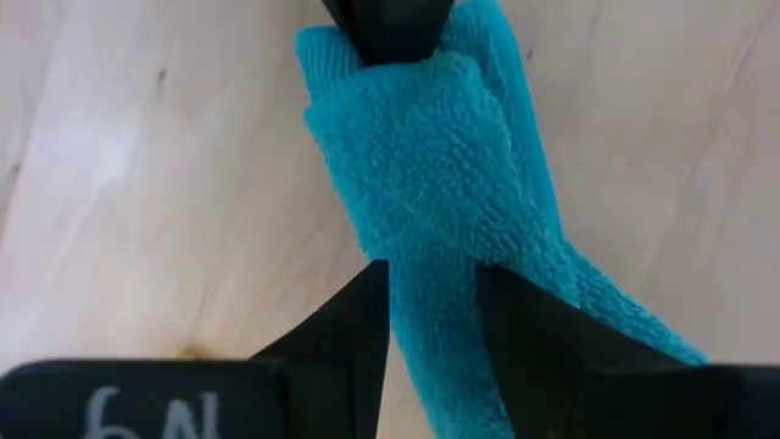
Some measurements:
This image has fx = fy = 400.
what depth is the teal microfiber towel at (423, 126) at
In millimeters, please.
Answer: 103 mm
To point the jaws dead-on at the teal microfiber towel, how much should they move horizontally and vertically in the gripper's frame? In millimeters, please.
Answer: left: 2 mm, up: 42 mm
